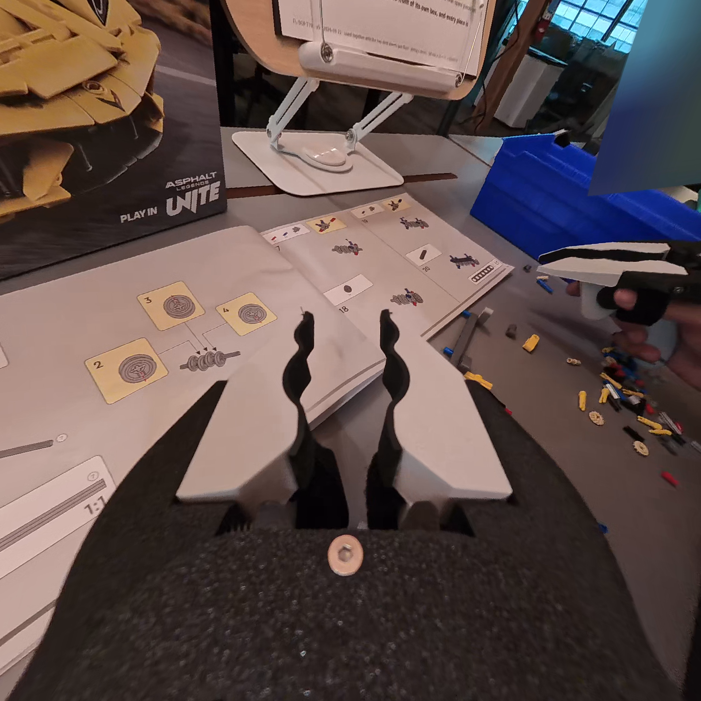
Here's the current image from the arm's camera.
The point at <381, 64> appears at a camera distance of 284 millimeters.
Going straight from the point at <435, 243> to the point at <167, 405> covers 344 millimeters.
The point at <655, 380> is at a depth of 331 millimeters.
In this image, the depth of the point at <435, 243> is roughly 379 millimeters.
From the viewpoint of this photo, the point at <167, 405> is 175 millimeters away.
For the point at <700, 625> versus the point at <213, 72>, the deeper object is the point at <213, 72>.
